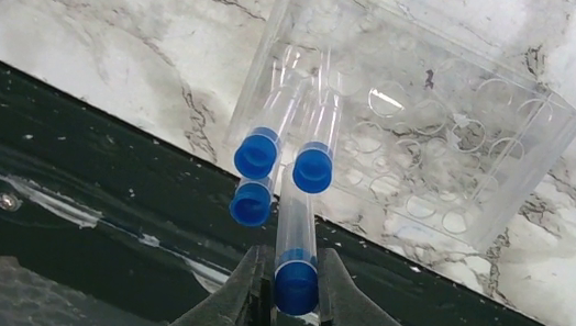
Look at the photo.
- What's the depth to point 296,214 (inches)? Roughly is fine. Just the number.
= 6
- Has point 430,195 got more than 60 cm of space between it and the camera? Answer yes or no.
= no
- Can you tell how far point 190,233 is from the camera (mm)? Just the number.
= 277
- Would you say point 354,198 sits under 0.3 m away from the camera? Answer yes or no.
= yes
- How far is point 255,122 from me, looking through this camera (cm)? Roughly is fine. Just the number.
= 24
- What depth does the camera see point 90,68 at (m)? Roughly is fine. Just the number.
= 0.24
